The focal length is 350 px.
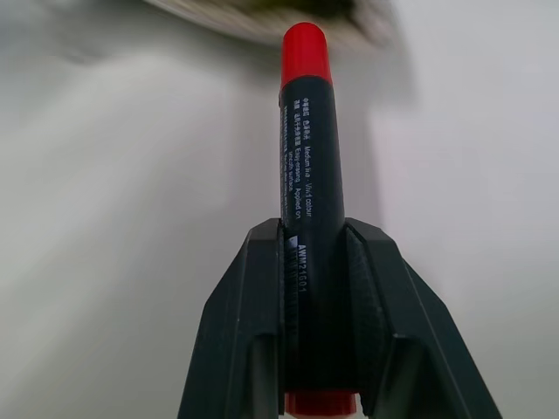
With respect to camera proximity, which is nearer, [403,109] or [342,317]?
[342,317]

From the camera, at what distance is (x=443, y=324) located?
6.0 cm

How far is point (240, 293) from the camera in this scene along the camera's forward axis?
0.06 meters

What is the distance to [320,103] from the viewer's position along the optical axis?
10.1cm

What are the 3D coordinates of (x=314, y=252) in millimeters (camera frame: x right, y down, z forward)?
(9, 10, 81)

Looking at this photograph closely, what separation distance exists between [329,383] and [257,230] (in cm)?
3.7

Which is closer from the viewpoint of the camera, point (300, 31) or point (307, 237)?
point (307, 237)

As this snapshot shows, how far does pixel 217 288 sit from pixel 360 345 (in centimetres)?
3.1

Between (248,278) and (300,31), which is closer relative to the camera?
(248,278)

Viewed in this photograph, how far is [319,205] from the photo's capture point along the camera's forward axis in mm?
86

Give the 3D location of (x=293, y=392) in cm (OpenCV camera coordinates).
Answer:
(0.4, 3.9, 7.3)

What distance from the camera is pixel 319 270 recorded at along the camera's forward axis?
0.08m

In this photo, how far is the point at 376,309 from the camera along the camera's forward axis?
0.06m

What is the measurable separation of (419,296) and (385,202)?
0.221ft

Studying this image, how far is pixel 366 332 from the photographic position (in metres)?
0.07

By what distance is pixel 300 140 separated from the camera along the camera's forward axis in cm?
9.6

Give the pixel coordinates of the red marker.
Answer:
(309,147)
